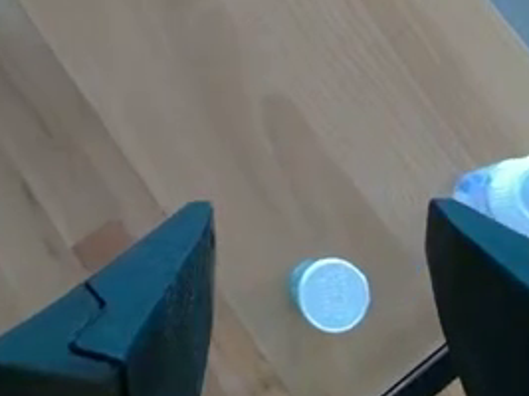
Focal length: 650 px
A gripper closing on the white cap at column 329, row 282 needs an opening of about 2.8 cm.
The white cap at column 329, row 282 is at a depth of 23.9 cm.
